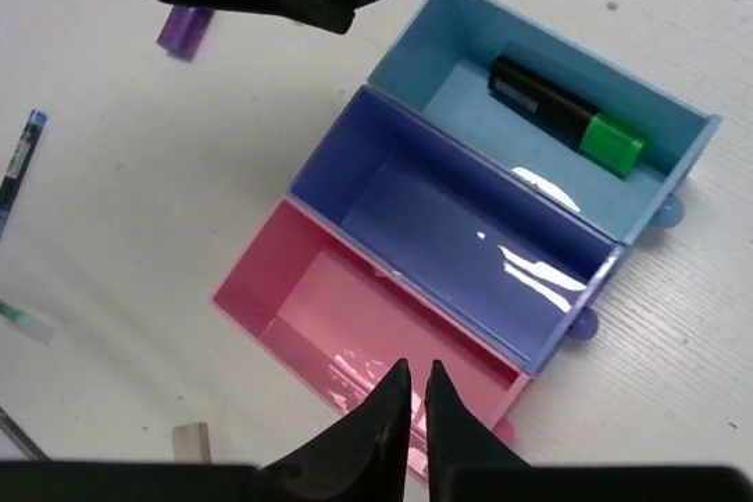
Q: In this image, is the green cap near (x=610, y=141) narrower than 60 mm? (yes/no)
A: Yes.
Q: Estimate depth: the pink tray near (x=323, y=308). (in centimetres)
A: Roughly 35.9 cm.
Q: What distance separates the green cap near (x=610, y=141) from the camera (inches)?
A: Roughly 12.2 in.
